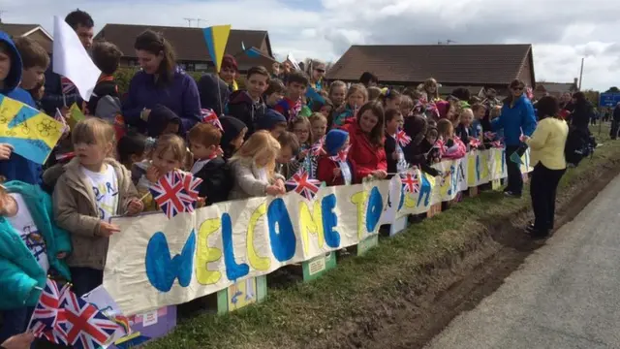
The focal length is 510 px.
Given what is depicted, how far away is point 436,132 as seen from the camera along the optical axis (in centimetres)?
757

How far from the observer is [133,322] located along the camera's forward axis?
352 centimetres

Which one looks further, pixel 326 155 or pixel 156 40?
pixel 326 155

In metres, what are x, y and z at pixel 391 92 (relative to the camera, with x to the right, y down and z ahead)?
(1.17, -1.17, 7.36)

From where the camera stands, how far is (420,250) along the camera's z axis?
6.29 m

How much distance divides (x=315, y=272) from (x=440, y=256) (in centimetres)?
193

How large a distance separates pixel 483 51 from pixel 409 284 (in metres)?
49.4

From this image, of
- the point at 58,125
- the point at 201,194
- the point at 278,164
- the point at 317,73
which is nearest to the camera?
the point at 58,125

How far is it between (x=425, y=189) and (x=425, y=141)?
0.71m

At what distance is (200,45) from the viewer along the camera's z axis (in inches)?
2322

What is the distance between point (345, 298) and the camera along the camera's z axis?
4766 millimetres

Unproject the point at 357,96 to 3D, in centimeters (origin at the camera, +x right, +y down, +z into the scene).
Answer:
(68, -111, 735)

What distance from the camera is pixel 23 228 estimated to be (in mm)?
2955

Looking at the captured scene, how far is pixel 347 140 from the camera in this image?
5.74 m

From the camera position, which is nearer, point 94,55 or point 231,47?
point 94,55

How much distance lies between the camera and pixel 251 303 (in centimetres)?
436

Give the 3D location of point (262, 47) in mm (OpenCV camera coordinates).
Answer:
(-5568, -14792, 59781)

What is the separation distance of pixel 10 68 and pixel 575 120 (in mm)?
15314

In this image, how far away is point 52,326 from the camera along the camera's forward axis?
2.79 meters

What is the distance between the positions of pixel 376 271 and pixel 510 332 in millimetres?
1421

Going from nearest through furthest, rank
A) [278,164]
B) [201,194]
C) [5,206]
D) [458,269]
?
[5,206]
[201,194]
[278,164]
[458,269]

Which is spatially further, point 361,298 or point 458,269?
point 458,269

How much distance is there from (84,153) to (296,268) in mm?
2657
